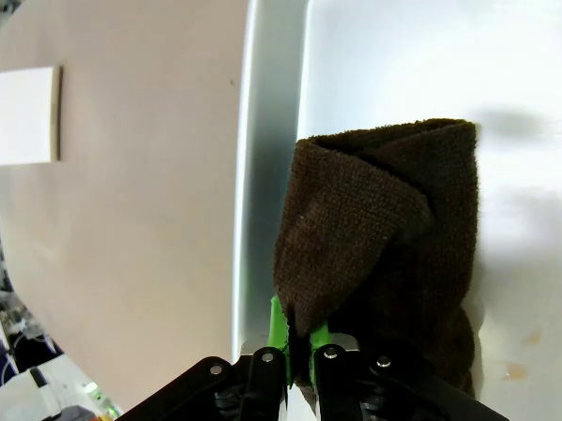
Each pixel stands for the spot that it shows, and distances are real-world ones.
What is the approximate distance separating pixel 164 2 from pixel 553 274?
0.28m

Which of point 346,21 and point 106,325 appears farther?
point 106,325

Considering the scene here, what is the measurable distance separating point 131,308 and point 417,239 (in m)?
0.26

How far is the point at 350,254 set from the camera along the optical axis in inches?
4.51

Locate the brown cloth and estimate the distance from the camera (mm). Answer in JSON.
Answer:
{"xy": [380, 228], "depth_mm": 112}

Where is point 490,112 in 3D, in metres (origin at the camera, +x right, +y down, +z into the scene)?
(0.083, -0.039, 0.115)

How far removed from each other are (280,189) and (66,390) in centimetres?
71.2

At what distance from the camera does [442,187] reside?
11.7cm

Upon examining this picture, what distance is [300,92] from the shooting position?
15.6 centimetres

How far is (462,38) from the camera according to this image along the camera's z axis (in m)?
0.11

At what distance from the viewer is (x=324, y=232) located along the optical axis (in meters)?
0.12

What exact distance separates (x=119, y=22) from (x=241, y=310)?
24.3 centimetres

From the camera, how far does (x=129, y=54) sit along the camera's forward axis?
22.7 centimetres

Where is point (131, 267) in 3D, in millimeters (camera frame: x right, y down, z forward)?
(-126, 48, 268)

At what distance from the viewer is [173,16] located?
0.20 metres

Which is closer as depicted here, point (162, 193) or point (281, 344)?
point (281, 344)

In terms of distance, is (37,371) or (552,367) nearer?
(552,367)

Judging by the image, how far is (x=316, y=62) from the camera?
149mm
